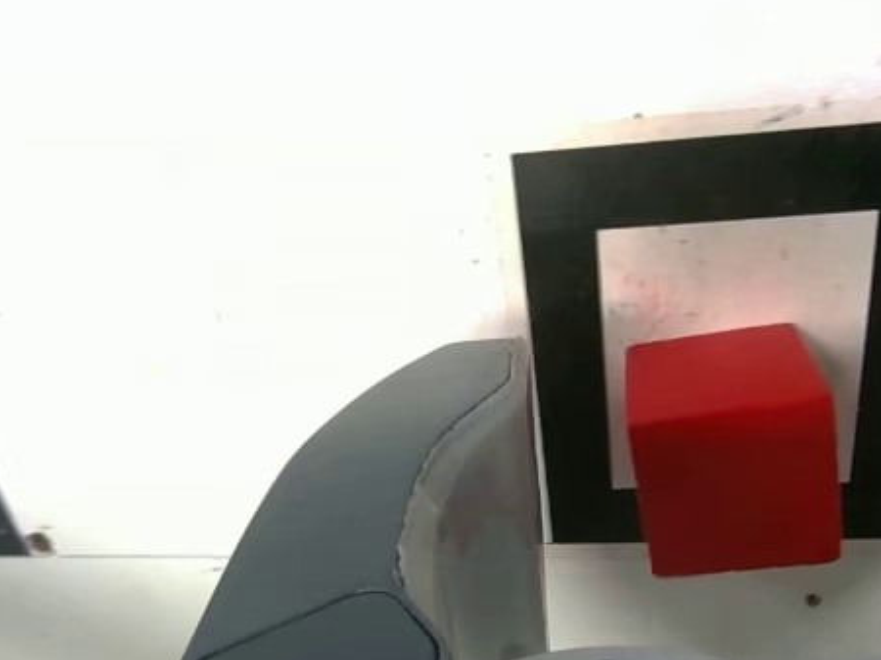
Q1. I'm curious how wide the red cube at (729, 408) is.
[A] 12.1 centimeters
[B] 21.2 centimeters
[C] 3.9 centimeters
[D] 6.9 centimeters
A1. [C] 3.9 centimeters

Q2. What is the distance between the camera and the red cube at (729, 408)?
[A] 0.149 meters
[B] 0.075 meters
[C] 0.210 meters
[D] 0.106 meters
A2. [A] 0.149 meters

